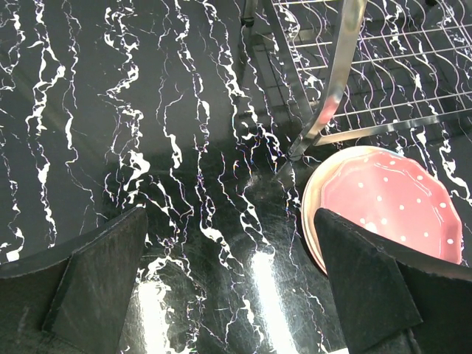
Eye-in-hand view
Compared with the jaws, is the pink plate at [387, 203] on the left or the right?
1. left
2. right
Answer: 2
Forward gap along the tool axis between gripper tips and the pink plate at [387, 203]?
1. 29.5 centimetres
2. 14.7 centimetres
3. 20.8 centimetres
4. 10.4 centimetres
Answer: 2
